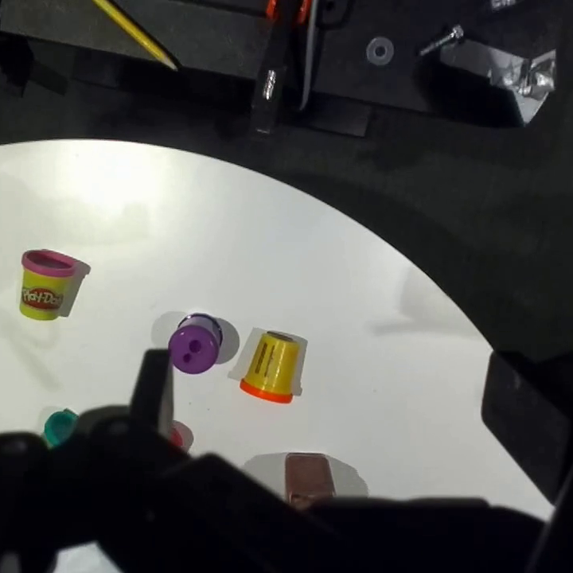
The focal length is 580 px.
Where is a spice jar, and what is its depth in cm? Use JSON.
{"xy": [310, 476], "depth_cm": 52.6}
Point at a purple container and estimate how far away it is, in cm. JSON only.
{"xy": [195, 348], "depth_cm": 52.4}
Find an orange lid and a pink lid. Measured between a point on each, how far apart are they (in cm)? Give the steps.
Orange lid: at (267, 395), depth ≈ 53.5 cm
Pink lid: at (58, 270), depth ≈ 53.1 cm
Difference across the image ≈ 22.2 cm
Depth difference = 53.5 - 53.1 = 0.4 cm
Straight-line distance = √(difference across the image² + depth difference²) = √(22.2² + 0.4²) = 22.2 cm
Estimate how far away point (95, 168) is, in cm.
55.3
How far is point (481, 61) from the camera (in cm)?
42.8
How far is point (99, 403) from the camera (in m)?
0.599
